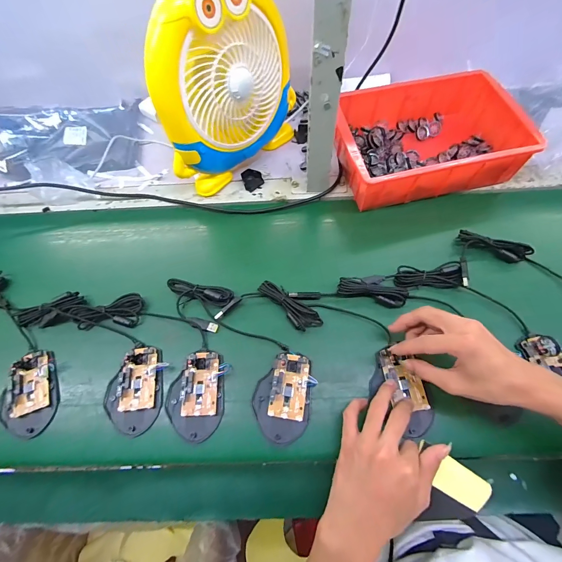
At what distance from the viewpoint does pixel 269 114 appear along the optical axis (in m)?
0.521

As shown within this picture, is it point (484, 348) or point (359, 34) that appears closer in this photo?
point (484, 348)

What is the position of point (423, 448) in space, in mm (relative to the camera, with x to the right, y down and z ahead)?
(148, 173, 313)

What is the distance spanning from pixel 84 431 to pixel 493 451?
0.513 m

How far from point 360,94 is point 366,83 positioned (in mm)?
165

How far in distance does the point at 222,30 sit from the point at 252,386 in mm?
474

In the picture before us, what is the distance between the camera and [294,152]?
1.927ft

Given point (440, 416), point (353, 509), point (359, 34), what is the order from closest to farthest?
1. point (353, 509)
2. point (440, 416)
3. point (359, 34)

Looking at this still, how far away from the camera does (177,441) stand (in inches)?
14.76

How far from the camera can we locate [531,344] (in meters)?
0.395

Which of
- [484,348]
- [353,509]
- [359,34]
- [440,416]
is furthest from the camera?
[359,34]

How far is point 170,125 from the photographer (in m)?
0.436

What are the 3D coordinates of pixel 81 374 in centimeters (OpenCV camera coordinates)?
(-27.8, 13.1, 42.3)

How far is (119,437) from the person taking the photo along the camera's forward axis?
0.381m

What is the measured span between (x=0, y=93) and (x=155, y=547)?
1.128m

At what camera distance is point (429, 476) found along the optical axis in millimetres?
299

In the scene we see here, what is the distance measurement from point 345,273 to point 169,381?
0.356m

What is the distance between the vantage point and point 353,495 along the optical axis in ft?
0.942

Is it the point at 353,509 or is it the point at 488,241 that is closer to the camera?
the point at 353,509

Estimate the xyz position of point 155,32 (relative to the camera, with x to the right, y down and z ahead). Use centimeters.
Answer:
(-15.2, -30.1, 36.7)

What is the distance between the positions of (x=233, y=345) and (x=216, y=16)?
42.0cm

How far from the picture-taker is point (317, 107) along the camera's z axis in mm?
398

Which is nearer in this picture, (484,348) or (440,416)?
(484,348)
